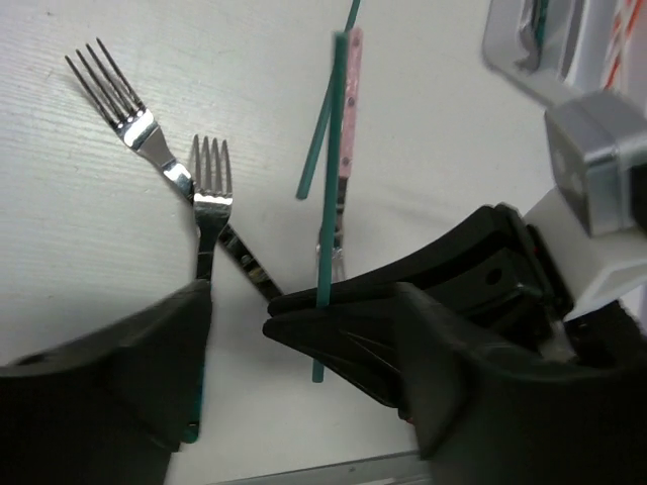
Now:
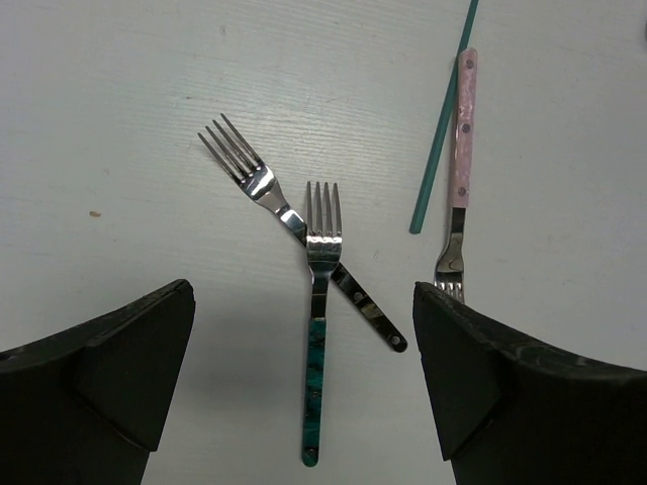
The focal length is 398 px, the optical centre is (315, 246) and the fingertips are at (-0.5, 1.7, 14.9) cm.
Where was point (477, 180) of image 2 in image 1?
[358, 151]
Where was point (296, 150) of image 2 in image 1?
[183, 99]
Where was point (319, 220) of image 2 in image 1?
[208, 178]
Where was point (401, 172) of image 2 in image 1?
[290, 137]
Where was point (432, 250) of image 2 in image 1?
[316, 216]
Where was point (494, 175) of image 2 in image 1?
[372, 150]
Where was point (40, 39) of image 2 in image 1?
out of view
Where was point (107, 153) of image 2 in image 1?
out of view
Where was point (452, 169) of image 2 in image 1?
[337, 139]
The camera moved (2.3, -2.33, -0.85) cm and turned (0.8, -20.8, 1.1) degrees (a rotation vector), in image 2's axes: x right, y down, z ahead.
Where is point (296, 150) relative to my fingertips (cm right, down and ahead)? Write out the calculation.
In image 1: (183, 99)
Lens distortion: small
With the camera's turn undone = (183, 99) rotated by (-0.8, 20.8, -1.1) degrees = (330, 114)
Disparity in y = 114 - 150 = -36 px
Pixels from centre = 114 - 246 = -132 px
Depth = (focal length * move down - pixels from centre * move ahead) / disparity = (398 * (-2.33) - (-132) * (-0.85)) / (-36) = (-927.34 - 112.2) / (-36) = -1039.54 / (-36) = 28.9 cm
Right of the camera = (x - centre x) * depth / focal length = (296 - 315) * 28.9 / 398 = -1.4 cm
Down from the camera = (y - centre y) * depth / focal length = (150 - 246) * 28.9 / 398 = -7.0 cm
From the fingertips = (right, down, depth) - fingertips = (-1.4, -7.0, 28.9) - (-0.5, 1.7, 14.9) = (-0.9, -8.7, 14.0) cm
Between the fingers? no
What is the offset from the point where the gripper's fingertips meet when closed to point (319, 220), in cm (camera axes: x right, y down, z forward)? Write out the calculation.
In image 1: (208, 178)
Lens distortion: small
With the camera's turn undone = (208, 178) rotated by (-0.8, 20.8, -1.1) degrees = (354, 186)
Disparity in x = 354 - 319 = 35 px
Pixels from centre = 354 - 315 = 39 px
Depth = (focal length * move right - pixels from centre * move ahead) / disparity = (398 * 2.3 - 39 * (-0.85)) / 35 = (915.4 - (-33.15)) / 35 = 948.55 / 35 = 27.1 cm
Right of the camera = (x - centre x) * depth / focal length = (319 - 315) * 27.1 / 398 = 0.3 cm
Down from the camera = (y - centre y) * depth / focal length = (220 - 246) * 27.1 / 398 = -1.8 cm
From the fingertips = (right, down, depth) - fingertips = (0.3, -1.8, 27.1) - (-0.5, 1.7, 14.9) = (0.8, -3.5, 12.2) cm
Between the fingers? no
